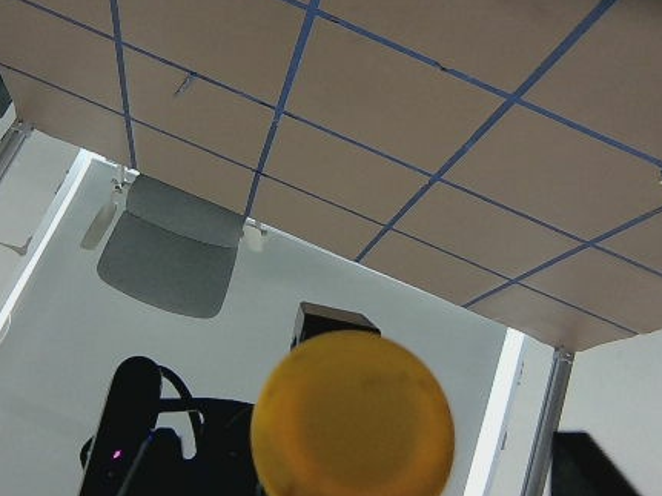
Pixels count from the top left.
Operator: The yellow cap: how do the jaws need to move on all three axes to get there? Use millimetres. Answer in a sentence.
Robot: To touch the yellow cap, the robot must shift its gripper 2 mm to the left, 8 mm up and 1 mm forward.
